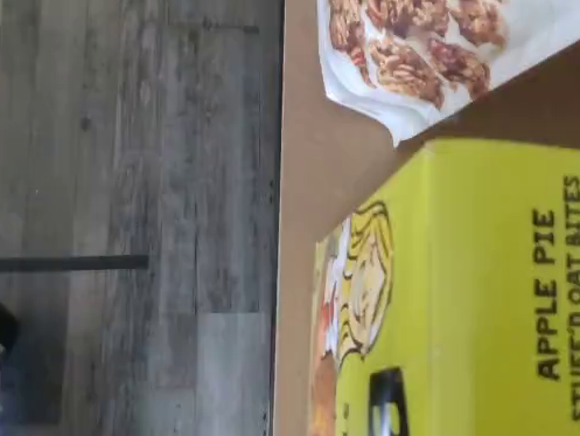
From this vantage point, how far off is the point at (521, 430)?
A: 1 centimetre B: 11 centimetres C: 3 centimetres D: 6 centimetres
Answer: B
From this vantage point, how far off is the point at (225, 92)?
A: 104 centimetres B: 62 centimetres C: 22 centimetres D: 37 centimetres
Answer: A
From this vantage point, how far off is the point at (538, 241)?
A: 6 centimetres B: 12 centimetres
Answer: B
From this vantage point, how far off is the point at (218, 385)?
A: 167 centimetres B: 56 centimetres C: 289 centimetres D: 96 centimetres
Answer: D
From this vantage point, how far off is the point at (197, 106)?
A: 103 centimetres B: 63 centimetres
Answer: A
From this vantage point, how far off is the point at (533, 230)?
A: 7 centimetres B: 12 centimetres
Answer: B
